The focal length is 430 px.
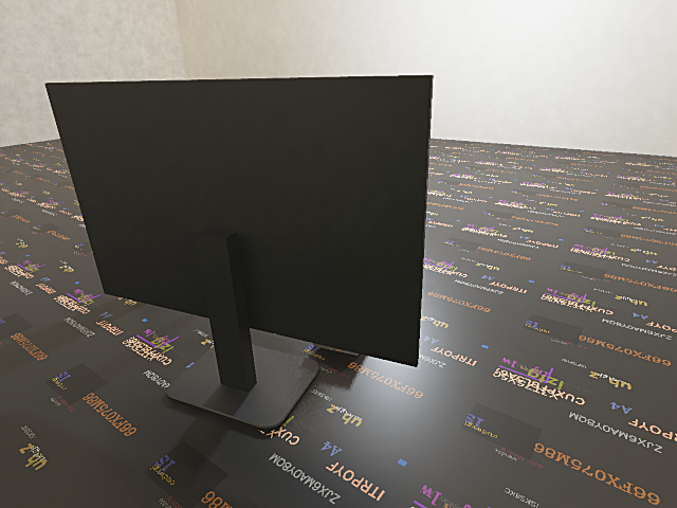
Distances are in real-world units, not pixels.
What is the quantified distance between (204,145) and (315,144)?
0.547ft

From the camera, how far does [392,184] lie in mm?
496

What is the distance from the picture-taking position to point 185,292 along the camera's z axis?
71.1cm

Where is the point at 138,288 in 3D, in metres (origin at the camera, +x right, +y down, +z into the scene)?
(-0.350, 0.060, 0.757)

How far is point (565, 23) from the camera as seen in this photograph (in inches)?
90.85

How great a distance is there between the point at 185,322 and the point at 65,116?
449mm

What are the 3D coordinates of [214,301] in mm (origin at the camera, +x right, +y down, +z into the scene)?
(-187, 71, 652)

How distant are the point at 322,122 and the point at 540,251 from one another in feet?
3.008

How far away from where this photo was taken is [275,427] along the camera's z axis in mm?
639

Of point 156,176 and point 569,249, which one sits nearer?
point 156,176

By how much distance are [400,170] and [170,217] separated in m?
0.369

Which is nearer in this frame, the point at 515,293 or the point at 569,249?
the point at 515,293

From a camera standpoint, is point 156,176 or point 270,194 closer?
point 270,194

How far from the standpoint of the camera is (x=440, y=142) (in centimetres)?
281.9

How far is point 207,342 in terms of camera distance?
33.57 inches

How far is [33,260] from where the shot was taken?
125.0 centimetres

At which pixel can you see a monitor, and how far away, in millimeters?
[263, 215], 587 millimeters

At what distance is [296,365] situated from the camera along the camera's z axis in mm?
762
